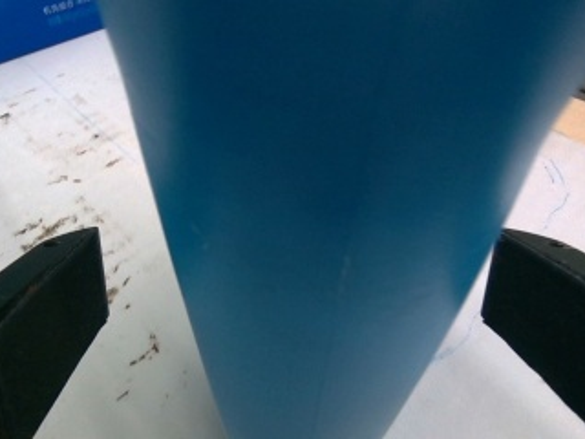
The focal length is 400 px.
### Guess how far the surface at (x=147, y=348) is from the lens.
Close to 15.7 centimeters.

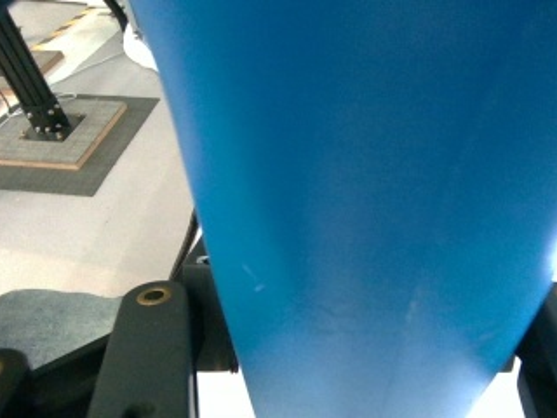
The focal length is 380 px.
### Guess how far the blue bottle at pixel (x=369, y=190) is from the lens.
Close to 4.2 centimeters.

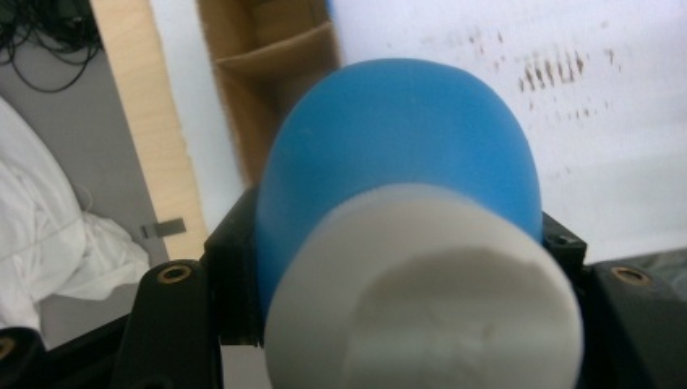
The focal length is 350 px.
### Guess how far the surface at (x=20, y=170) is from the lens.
Close to 115.7 centimeters.

